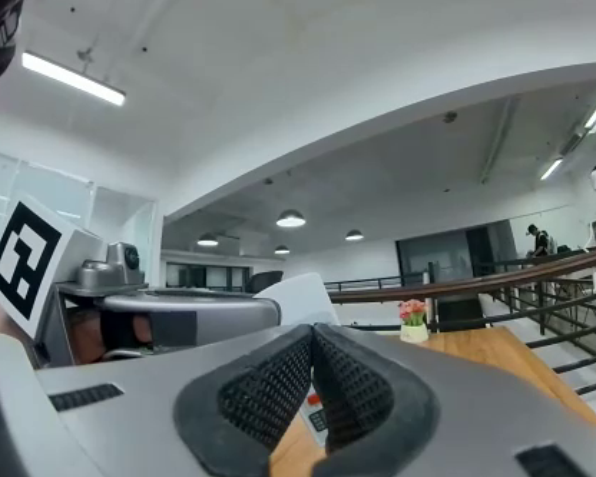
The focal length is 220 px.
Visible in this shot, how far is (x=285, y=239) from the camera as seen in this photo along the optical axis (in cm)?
815.8

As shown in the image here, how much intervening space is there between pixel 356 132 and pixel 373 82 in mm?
465

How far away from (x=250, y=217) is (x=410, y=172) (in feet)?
16.895

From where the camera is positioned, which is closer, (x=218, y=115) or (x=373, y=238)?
(x=218, y=115)

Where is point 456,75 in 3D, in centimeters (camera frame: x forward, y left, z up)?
(103.9, -111.1, 112.7)

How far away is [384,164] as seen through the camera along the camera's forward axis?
177.62 inches

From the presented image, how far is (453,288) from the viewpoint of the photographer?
1002 millimetres

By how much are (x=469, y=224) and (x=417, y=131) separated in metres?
3.680

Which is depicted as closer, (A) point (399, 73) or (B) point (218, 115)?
(A) point (399, 73)

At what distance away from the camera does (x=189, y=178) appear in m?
2.979

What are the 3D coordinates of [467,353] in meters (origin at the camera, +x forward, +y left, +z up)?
(0.638, -0.624, -0.448)

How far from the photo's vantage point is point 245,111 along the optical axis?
238.8 cm

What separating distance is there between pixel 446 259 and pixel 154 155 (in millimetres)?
8174

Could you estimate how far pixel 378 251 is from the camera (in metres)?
6.717

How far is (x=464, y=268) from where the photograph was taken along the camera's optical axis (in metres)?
5.852

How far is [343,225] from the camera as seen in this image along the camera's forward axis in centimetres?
723.9

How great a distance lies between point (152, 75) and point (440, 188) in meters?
7.181

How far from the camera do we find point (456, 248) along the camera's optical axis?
19.778 ft

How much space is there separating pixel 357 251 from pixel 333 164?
3517 millimetres

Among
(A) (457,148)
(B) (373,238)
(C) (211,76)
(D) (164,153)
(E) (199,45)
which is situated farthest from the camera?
(B) (373,238)

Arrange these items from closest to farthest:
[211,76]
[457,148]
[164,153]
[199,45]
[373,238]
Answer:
1. [199,45]
2. [211,76]
3. [164,153]
4. [457,148]
5. [373,238]

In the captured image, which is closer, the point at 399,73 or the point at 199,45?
the point at 399,73

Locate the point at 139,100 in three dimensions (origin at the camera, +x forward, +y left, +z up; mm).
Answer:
(2531, 2483, 2040)
